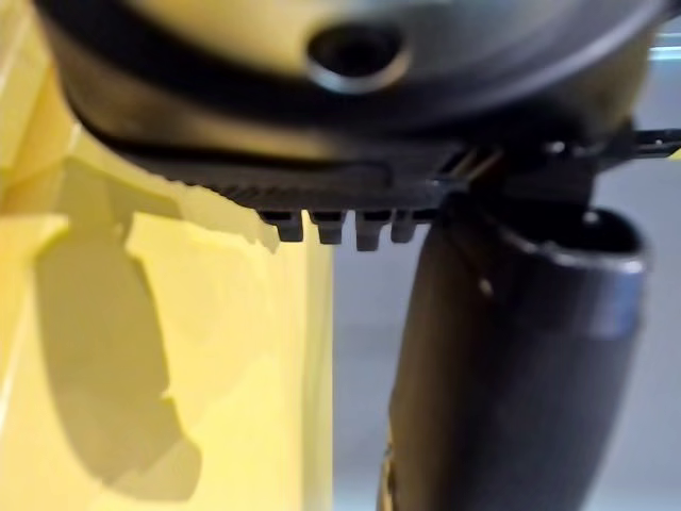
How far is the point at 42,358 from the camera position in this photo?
92 mm

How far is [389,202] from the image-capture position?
73 mm

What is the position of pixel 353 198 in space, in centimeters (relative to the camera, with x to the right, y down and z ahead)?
(0.0, -1.6, 7.0)

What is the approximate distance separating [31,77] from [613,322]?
15.0 cm

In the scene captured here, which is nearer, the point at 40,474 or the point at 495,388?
the point at 495,388

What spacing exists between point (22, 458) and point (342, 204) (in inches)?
4.36

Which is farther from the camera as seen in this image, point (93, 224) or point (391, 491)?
point (93, 224)

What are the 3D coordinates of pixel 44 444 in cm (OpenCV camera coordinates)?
(-9.1, 5.0, 9.0)

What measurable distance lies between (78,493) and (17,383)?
4.3 centimetres

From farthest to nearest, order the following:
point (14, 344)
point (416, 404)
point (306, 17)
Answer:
point (14, 344), point (416, 404), point (306, 17)

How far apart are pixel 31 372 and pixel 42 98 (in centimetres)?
8.0

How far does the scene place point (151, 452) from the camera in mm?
130

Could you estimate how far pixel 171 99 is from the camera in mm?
44

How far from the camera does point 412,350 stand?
0.200 feet

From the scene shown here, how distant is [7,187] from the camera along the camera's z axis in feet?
0.279

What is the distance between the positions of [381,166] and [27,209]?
106 mm

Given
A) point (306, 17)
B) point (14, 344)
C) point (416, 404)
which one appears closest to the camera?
point (306, 17)

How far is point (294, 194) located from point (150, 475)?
0.136 m

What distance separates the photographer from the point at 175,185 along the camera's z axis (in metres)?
0.155

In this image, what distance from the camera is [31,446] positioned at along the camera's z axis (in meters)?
0.086

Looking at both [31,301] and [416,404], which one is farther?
[31,301]

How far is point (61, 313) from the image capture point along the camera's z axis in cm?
9.9

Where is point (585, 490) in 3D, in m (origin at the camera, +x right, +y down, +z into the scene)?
(0.038, 0.036, 0.052)
